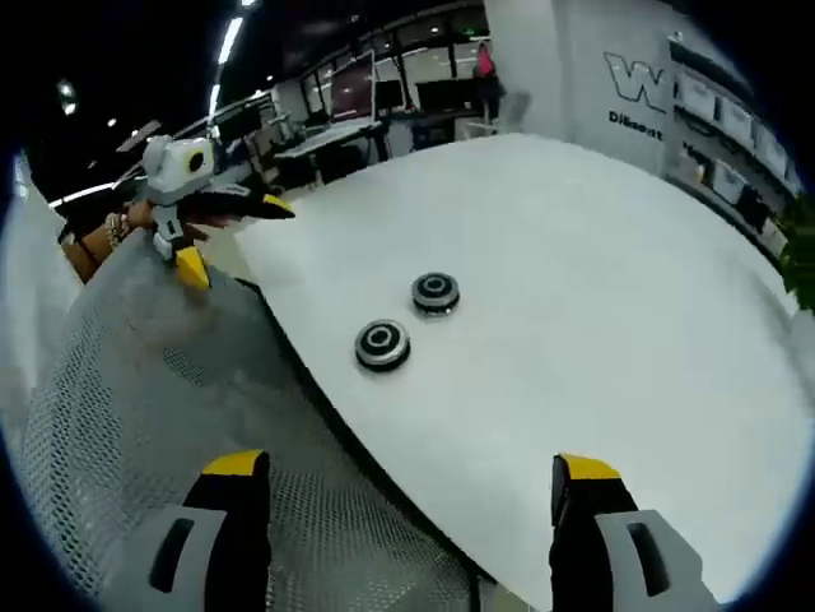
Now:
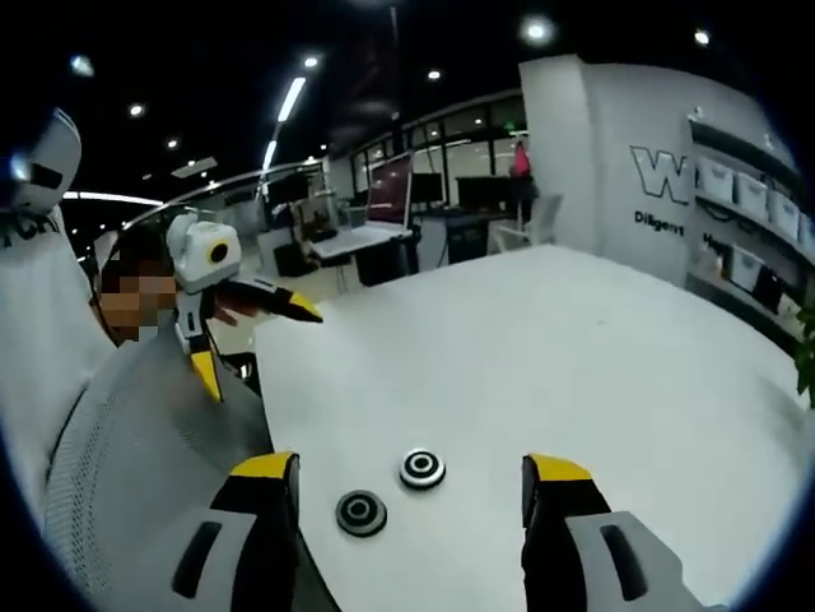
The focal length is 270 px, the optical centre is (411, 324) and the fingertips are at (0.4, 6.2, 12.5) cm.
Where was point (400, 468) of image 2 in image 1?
[413, 294]
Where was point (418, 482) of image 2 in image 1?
[434, 303]
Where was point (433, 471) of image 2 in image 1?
[448, 291]
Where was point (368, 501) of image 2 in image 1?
[389, 328]
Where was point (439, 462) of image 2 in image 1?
[452, 286]
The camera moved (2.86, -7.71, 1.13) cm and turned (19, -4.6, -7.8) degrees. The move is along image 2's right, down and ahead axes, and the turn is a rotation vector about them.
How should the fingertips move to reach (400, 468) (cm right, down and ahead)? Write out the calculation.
Same point in image 1: (413, 294)
Lens distortion: too large to triangulate
Depth ≈ 22.0 cm
Right of the camera ≈ -1.0 cm
Down from the camera ≈ 13.1 cm
From the fingertips = (right, down, depth) − fingertips = (-1.0, 13.1, 22.0) − (0.4, 6.2, 12.5) = (-1.4, 6.9, 9.5) cm
Between the fingers? no
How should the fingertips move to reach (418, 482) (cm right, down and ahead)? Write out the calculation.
Same point in image 1: (434, 303)
Lens distortion: too large to triangulate
Depth ≈ 20.7 cm
Right of the camera ≈ 0.6 cm
Down from the camera ≈ 13.8 cm
From the fingertips = (right, down, depth) − fingertips = (0.6, 13.8, 20.7) − (0.4, 6.2, 12.5) = (0.2, 7.6, 8.2) cm
Between the fingers? no
